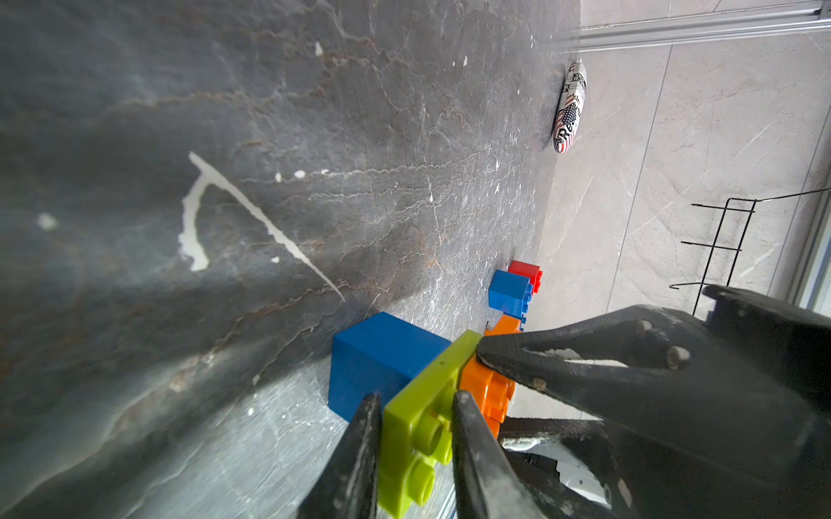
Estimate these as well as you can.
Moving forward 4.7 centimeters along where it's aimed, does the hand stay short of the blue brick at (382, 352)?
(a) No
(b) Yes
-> (a)
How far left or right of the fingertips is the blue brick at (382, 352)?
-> 1.2 centimeters to the left.
